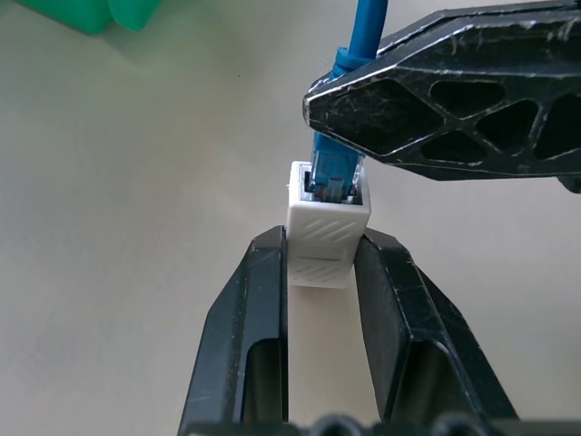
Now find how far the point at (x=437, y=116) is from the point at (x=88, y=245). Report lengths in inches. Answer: Estimated: 3.9 inches.
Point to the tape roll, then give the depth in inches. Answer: I can't see the tape roll here.
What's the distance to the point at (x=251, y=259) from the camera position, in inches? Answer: 3.1 inches.
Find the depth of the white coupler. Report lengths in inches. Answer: Looks like 3.6 inches.
